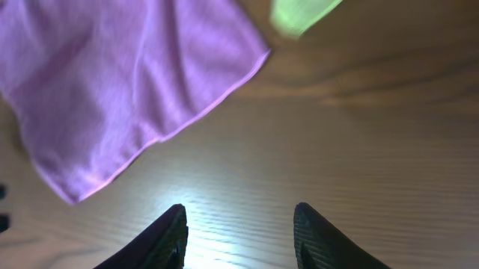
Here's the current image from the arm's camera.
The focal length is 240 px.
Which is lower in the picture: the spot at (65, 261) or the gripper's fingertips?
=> the spot at (65, 261)
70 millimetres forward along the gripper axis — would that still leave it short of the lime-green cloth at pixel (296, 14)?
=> yes
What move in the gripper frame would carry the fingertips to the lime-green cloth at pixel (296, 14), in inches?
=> right: 2, then up: 3, then forward: 7
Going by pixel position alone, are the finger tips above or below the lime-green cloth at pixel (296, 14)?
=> below
